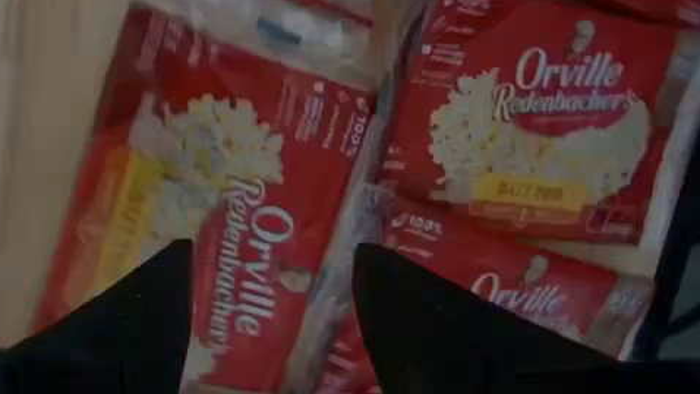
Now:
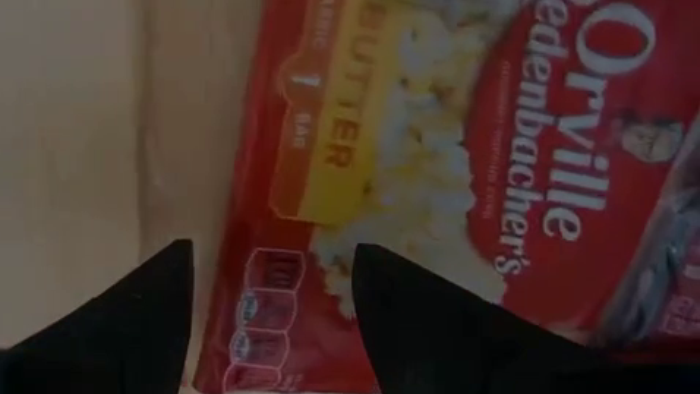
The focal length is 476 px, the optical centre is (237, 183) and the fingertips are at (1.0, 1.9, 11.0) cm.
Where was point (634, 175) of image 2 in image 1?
[287, 298]
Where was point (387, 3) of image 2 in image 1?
[146, 192]
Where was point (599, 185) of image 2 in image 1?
[269, 303]
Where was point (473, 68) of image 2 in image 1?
[195, 231]
